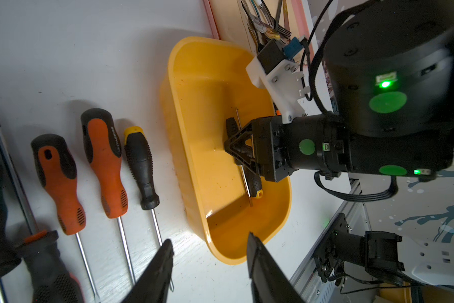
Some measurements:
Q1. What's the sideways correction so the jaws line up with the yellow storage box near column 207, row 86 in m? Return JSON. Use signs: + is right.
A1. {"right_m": -0.005}

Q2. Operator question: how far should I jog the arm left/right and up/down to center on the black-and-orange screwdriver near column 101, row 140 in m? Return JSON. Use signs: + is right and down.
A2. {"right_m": -0.100, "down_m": -0.024}

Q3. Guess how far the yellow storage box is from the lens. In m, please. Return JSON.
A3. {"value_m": 0.268}

